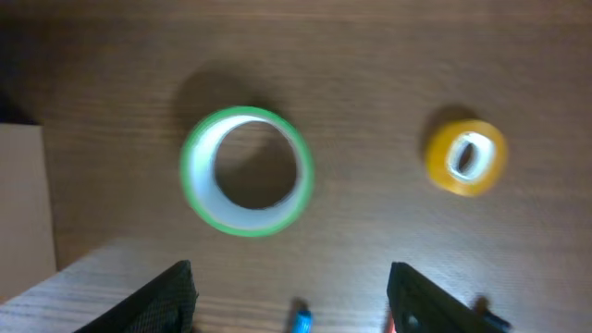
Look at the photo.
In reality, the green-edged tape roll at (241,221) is 0.091 m wide.
